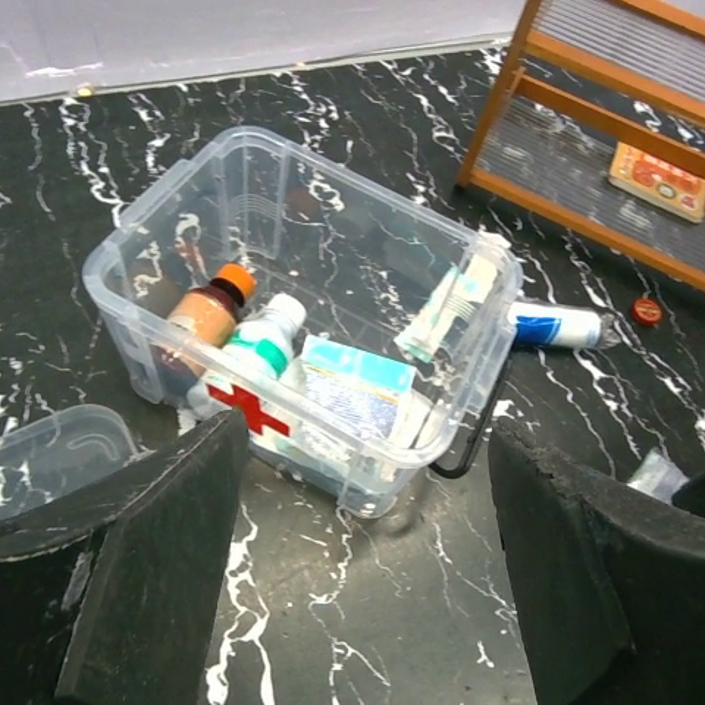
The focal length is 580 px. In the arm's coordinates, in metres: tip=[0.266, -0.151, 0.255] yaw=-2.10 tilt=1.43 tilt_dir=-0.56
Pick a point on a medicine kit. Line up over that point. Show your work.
Medicine kit: pixel (295, 152)
Where the gripper would land: (290, 593)
Gap right in the image ~ -0.026 m
Gap up in the image ~ 0.247 m
Image right, in the arm's axes = (cos(yaw), sin(yaw)) = (cos(-2.10), sin(-2.10)) = (-0.505, -0.863)
Image up, in the arm's axes = (-sin(yaw), cos(yaw)) = (0.863, -0.505)
Move = gap right * image right + gap up * image up = -0.026 * (-0.505, -0.863) + 0.247 * (0.863, -0.505) = (0.226, -0.102) m
Goal = tip + move = (0.266, -0.151) + (0.226, -0.102) = (0.492, -0.253) m
Distance to move = sqrt(0.226**2 + (-0.102)**2) = 0.248 m
Lined up before moving (within 0.02 m)? 0.248 >= 0.02, so no
